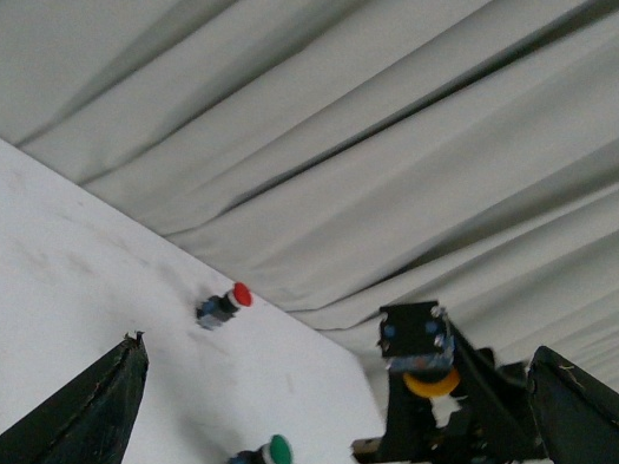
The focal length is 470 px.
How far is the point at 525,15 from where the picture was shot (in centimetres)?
50.0

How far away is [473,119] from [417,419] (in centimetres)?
41.2

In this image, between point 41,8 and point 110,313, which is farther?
point 110,313

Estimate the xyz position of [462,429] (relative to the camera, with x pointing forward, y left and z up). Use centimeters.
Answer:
(30.9, -10.1, -13.0)

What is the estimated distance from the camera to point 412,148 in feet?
2.047

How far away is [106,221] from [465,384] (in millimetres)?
467

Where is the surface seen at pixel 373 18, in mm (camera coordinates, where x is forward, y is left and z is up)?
(473, -63, 212)

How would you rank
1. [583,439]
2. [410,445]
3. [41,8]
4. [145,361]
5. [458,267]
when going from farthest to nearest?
[458,267]
[41,8]
[410,445]
[145,361]
[583,439]

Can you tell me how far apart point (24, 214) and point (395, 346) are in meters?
0.401

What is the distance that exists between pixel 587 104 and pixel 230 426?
0.625m

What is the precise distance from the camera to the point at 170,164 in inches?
21.71

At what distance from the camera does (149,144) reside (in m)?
0.538

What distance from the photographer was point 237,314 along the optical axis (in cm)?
74.8

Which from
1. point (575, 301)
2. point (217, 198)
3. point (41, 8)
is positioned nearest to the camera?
point (41, 8)

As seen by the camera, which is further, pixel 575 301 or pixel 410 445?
pixel 575 301

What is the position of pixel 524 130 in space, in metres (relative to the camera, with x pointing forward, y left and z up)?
(0.652, -0.291, 0.138)

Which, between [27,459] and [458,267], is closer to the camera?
[27,459]

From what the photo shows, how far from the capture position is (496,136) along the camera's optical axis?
65.3 centimetres

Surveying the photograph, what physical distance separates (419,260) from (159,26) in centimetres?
58.9

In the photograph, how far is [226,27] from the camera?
44.4 cm

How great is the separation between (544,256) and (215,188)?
0.638m

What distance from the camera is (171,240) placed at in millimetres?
682

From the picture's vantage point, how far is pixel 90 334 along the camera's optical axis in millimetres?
457
